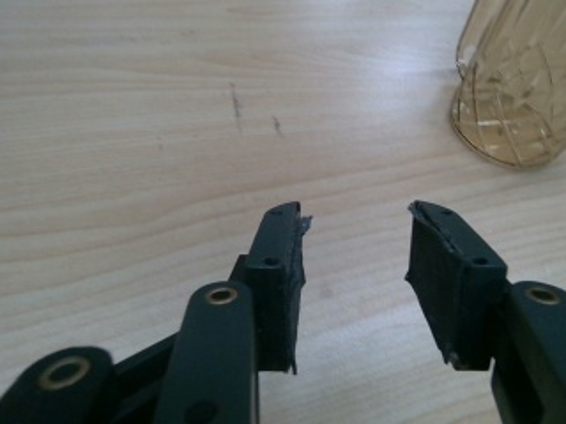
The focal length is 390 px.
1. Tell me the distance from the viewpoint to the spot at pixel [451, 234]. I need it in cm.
Somewhere near 8.3 cm.
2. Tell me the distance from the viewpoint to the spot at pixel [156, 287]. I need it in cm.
Somewhere near 16.5 cm.
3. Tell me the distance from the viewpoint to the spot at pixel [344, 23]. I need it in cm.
Somewhere near 28.1 cm.
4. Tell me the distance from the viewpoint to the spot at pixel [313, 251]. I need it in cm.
Somewhere near 17.6 cm.
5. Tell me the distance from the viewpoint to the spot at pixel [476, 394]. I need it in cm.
Somewhere near 14.5 cm.
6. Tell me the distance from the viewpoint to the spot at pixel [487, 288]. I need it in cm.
Somewhere near 7.1 cm.
